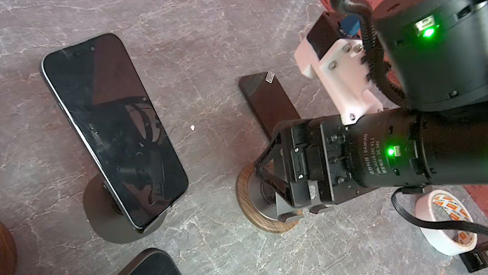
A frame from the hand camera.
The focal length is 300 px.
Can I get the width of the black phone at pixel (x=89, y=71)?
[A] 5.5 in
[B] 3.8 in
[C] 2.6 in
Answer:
[C]
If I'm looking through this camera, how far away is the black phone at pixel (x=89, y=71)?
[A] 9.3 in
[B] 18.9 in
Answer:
[A]
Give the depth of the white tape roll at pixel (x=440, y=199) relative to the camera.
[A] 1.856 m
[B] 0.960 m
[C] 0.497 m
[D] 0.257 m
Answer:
[C]
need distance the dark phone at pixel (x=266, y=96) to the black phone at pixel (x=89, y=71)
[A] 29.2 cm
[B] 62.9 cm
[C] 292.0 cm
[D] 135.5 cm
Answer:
[A]
